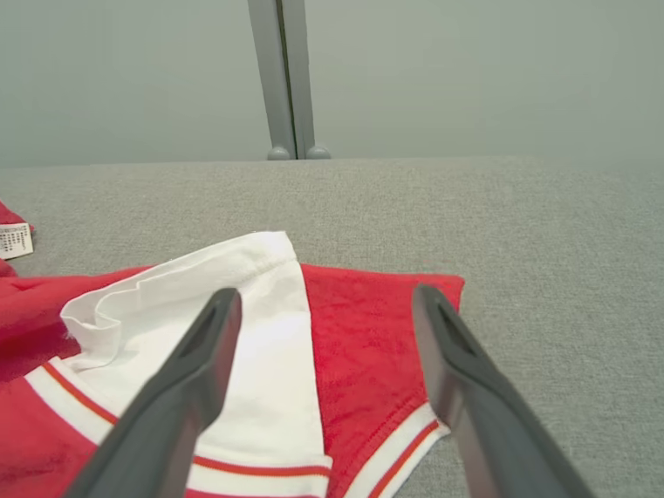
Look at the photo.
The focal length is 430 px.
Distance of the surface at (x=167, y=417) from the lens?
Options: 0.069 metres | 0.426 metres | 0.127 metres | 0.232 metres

0.069 metres

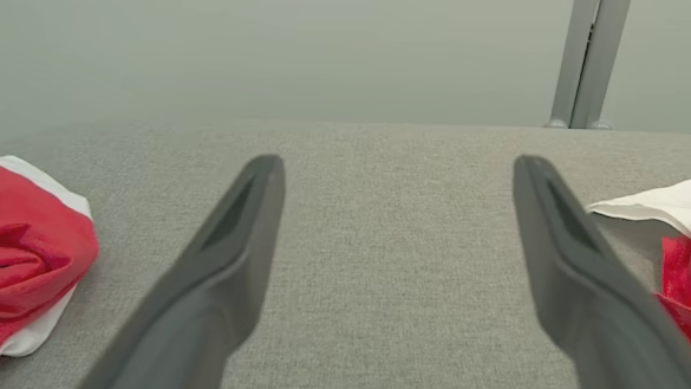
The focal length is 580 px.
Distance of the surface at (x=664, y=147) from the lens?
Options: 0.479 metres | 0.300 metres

0.479 metres

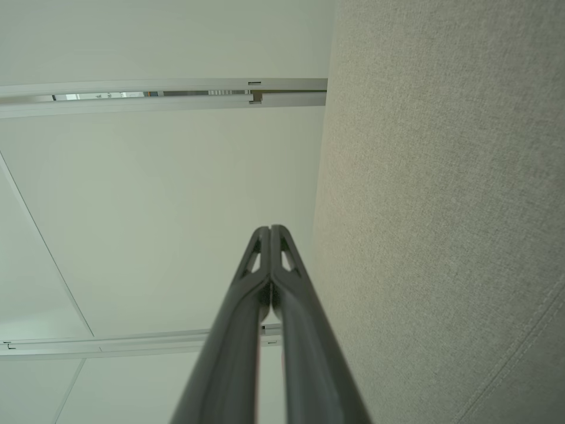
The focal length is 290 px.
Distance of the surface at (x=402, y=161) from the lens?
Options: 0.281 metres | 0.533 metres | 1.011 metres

0.281 metres

